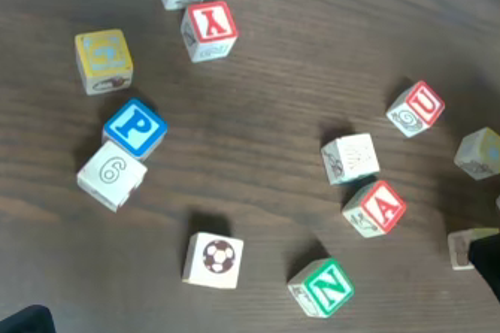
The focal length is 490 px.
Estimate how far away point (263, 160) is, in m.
0.366
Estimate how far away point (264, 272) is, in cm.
34.4
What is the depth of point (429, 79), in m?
0.447
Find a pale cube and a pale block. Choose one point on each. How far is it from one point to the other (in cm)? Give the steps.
Pale cube: at (418, 108), depth ≈ 39.4 cm
Pale block: at (215, 251), depth ≈ 30.4 cm
Difference in the image plane ≈ 18.2 cm
Depth difference = 39.4 − 30.4 = 9.0 cm
Straight-line distance = √(difference in the image plane² + depth difference²) = √(18.2² + 9.0²) = 20.3 cm
